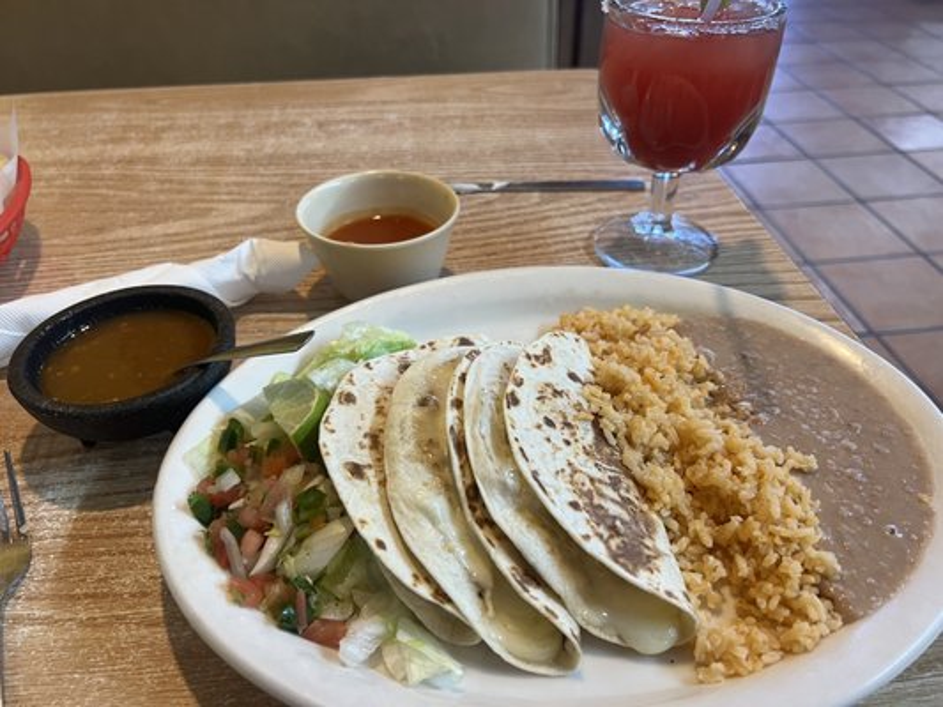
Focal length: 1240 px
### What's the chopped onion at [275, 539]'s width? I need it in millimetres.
Looks like 7 millimetres.

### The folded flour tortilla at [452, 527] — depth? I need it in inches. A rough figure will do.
Somewhere near 21 inches.

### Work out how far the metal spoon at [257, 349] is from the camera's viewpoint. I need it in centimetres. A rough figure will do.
The metal spoon at [257, 349] sits about 60 centimetres away.

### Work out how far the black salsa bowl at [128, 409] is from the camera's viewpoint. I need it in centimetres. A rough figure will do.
Around 58 centimetres.

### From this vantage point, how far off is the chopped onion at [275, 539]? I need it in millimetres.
Somewhere near 539 millimetres.

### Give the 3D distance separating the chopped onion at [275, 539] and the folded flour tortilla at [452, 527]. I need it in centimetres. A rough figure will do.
It comes to 8 centimetres.

